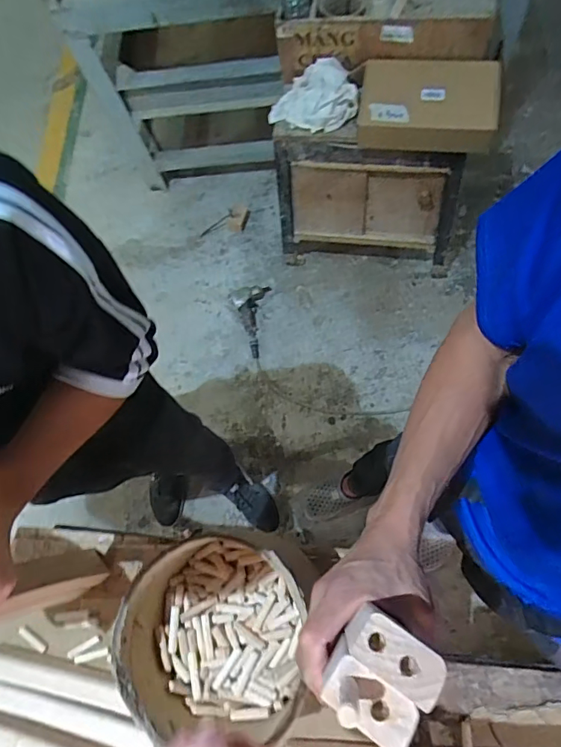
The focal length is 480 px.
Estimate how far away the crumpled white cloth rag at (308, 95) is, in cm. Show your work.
Opposite edges: (271, 107), (358, 106)
Real span ≈ 21.4 cm
Span in the image = sqrt((358 - 271)^2 + (107 - 106)^2) = 87 px
Distance from the camera = focal length * real span / span in the image = 480 * 21.4 / 87 = 118.1 cm
